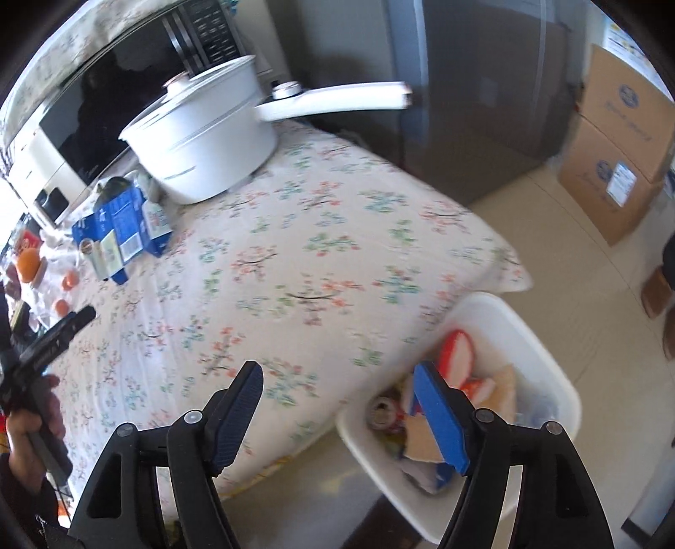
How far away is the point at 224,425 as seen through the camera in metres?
0.070

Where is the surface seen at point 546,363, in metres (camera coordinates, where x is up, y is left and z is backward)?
(-0.072, -0.226, -0.210)

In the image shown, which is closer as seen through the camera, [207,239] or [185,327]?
[185,327]

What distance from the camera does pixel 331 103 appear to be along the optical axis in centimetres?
26.4

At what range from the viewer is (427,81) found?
262 millimetres

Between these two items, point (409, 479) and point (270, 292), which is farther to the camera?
point (409, 479)

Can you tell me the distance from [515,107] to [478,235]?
468 millimetres

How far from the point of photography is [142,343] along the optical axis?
258 mm

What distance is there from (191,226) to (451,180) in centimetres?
49.8

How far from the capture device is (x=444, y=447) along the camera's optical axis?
0.073 meters

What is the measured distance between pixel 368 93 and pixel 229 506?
788mm

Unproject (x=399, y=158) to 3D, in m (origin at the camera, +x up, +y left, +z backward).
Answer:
(0.281, -0.122, -0.466)

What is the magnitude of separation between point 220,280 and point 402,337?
204 mm

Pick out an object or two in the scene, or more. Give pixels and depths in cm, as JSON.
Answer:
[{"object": "bin", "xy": [544, 351], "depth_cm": 21.5}]

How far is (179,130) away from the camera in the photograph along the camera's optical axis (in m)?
0.225

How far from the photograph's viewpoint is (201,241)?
311mm

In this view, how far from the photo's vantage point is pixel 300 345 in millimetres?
219

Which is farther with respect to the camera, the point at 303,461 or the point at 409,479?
the point at 303,461
